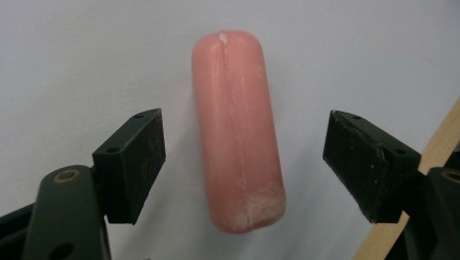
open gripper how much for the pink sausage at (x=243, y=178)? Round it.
3 cm.
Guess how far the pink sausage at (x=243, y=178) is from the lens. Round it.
8 cm.
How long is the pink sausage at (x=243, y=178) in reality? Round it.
8 cm.
